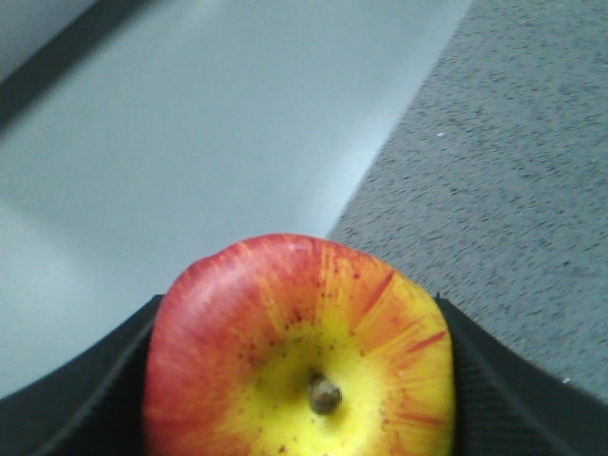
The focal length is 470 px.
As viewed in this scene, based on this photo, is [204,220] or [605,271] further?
[204,220]

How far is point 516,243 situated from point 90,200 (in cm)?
126.0

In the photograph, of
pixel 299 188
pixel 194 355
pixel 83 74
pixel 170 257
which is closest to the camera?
pixel 194 355

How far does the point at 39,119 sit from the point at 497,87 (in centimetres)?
149.5

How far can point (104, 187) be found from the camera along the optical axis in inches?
53.42

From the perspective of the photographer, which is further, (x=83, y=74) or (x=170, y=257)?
(x=83, y=74)

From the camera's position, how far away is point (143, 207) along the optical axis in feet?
4.329

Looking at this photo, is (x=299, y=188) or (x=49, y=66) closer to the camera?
(x=299, y=188)

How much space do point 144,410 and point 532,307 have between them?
27.1 centimetres

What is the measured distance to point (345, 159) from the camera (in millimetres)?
1379

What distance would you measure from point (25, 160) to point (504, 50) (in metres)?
1.421

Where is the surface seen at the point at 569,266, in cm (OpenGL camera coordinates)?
(17.3, -3.6, -30.9)

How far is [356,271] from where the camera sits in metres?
0.097

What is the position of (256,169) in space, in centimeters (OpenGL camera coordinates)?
(-13.8, 12.2, -137.2)

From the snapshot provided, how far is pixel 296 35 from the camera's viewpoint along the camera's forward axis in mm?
1523

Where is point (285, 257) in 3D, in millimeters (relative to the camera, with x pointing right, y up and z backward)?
(-4, -10, -96)

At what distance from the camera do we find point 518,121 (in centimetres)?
37.6

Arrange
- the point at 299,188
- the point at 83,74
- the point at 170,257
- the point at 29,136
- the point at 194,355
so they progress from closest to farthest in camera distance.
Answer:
the point at 194,355 → the point at 170,257 → the point at 299,188 → the point at 29,136 → the point at 83,74

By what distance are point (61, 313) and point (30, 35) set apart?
100.0 cm

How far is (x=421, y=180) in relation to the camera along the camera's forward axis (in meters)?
0.348

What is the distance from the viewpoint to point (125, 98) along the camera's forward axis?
1.527 m

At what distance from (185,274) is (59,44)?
73.78 inches

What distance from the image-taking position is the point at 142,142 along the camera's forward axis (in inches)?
56.65
